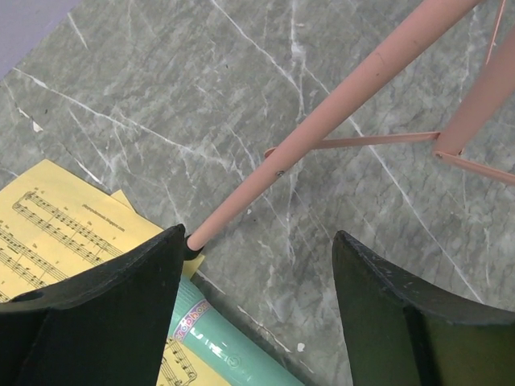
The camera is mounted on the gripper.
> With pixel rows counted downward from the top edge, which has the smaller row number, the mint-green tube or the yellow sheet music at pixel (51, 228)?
the yellow sheet music
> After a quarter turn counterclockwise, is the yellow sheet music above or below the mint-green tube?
below
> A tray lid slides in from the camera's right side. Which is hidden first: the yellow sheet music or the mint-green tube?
the mint-green tube
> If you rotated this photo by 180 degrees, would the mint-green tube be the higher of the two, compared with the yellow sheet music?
yes
